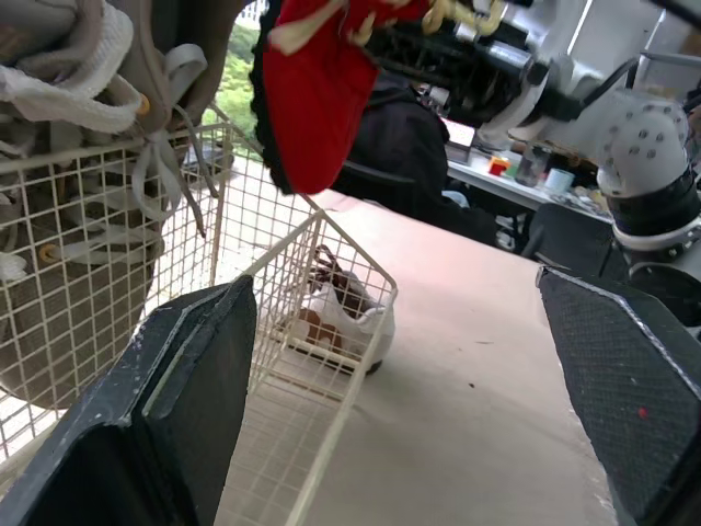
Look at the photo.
What's the range from the camera to the spot at pixel (469, 324)? Answer in millimetres. -> 484mm
What's the range from the camera to the spot at pixel (163, 349)? Answer in millimetres. -> 65mm
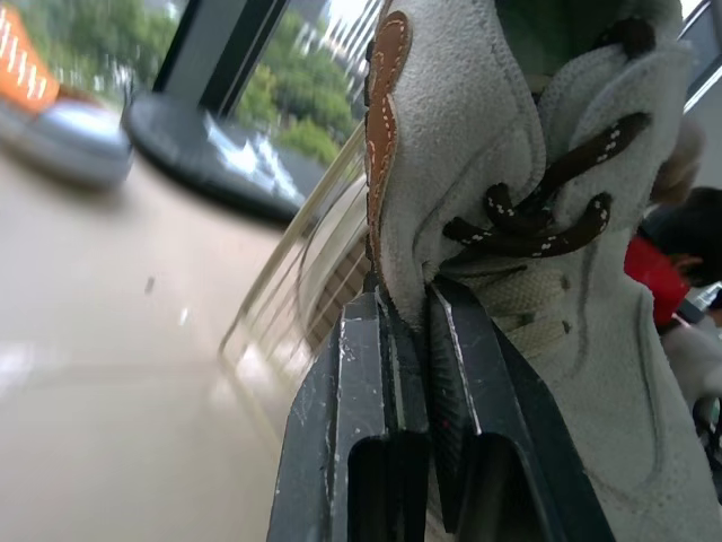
What's the range from the camera to the spot at pixel (385, 382)? Answer in millimetres. -> 65mm
What's the range from the camera to the spot at pixel (422, 255)? Answer in millimetres. -> 82mm
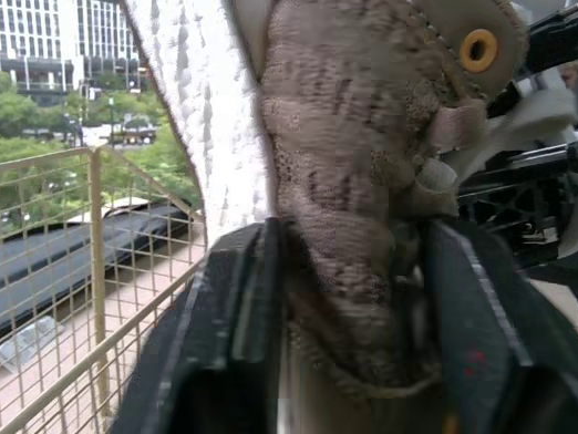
What's the range from the camera to the spot at pixel (324, 42)? Answer in millimetres. -> 87mm
What's the range from the camera to the spot at pixel (371, 260)? Answer in millimetres. -> 85mm
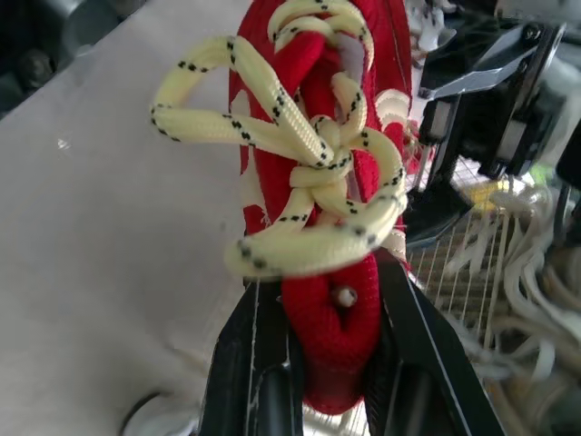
What's the range from the camera to the spot at pixel (152, 343)? Answer in millimetres. -> 285mm
What's the range from the camera to the spot at pixel (490, 145)? Answer in millimetres. -> 167mm
